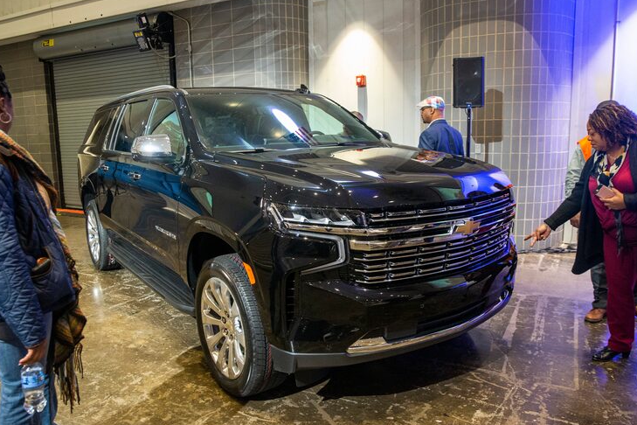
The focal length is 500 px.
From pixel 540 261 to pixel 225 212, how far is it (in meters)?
4.45

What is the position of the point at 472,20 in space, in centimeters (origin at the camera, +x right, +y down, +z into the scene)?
(188, -235, 612)

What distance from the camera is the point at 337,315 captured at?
7.64 feet

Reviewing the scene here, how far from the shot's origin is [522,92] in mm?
6090

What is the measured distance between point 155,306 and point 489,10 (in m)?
5.06

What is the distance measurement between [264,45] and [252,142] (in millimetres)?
4863

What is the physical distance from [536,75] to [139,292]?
5.15 m

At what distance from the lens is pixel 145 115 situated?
3.96 metres

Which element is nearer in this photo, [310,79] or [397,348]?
[397,348]

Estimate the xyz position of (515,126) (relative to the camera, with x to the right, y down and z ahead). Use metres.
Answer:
(2.43, -1.06, 6.16)

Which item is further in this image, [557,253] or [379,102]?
[379,102]

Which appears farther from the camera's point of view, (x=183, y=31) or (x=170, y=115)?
(x=183, y=31)

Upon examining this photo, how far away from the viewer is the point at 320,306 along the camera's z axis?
2327 millimetres

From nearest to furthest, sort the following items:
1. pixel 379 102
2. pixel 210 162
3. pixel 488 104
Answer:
pixel 210 162, pixel 488 104, pixel 379 102

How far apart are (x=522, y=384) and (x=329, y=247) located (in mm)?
1626

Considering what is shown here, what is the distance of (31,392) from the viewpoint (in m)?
1.75

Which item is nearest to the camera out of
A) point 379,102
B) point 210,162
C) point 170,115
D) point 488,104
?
point 210,162

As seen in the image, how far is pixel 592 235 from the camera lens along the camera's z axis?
10.9ft

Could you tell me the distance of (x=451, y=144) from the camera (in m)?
5.33

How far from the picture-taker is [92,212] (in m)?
5.24

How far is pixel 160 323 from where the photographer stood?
13.2 feet

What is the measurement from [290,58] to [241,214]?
5.73m

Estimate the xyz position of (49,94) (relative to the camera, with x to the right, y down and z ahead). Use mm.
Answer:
(-5906, -2598, 10859)
